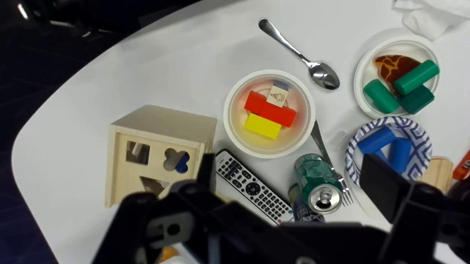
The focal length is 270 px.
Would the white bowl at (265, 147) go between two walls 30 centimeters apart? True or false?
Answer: True
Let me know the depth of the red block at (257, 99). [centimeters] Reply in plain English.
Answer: Roughly 47.6 centimeters from the viewpoint.
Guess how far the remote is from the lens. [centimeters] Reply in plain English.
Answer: Estimated at 54.4 centimeters.
